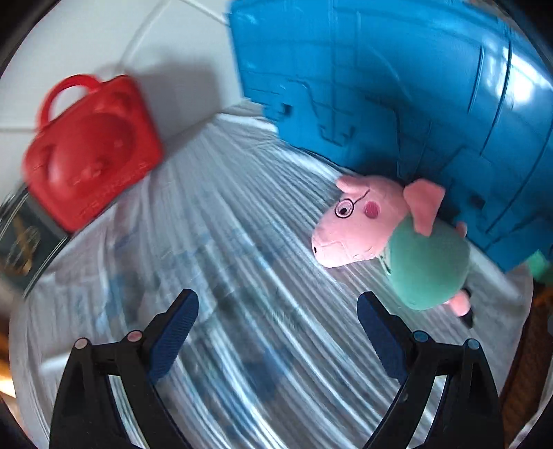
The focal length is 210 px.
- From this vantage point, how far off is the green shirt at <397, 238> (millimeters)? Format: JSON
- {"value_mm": 149}
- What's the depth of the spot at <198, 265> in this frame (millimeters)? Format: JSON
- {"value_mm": 252}
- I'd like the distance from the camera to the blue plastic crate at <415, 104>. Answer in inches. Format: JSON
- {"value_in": 5.5}
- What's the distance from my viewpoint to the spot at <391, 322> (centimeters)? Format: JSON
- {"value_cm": 7.6}
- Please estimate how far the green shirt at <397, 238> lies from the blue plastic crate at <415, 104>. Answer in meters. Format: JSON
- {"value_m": 0.131}
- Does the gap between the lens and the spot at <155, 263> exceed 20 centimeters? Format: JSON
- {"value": true}
